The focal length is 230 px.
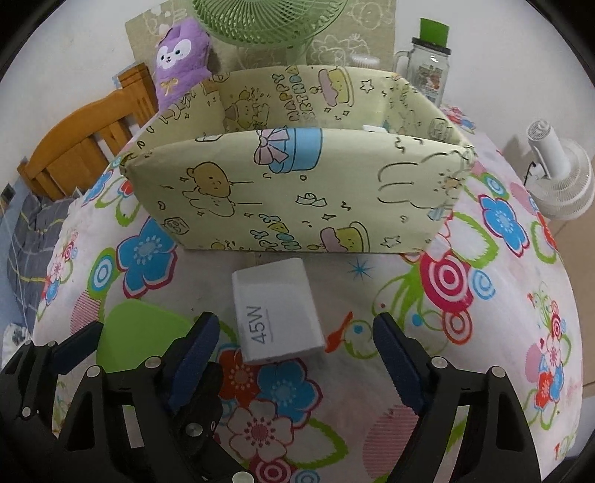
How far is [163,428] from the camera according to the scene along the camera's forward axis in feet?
0.13

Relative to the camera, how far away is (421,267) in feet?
0.52

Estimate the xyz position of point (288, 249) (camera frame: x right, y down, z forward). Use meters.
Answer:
(-0.006, -0.004, 0.160)

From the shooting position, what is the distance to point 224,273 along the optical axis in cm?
16.6

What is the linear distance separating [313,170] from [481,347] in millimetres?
171

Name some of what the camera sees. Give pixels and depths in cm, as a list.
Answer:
- yellow fabric box (298, 186): 10.6 cm
- white charger (275, 312): 12.3 cm

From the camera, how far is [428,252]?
0.535 feet

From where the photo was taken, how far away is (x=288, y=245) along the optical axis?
155 mm

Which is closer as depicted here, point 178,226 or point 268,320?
point 268,320

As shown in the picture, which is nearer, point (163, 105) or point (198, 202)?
point (198, 202)

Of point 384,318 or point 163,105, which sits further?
point 163,105

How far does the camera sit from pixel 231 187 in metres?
0.11

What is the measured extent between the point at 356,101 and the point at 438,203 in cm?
14.7

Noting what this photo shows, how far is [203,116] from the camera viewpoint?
0.17m

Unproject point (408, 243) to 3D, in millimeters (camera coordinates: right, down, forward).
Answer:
(77, -7, 144)

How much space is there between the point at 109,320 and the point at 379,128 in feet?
1.01

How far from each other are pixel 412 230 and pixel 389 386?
9.9 cm

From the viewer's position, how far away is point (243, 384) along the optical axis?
125mm
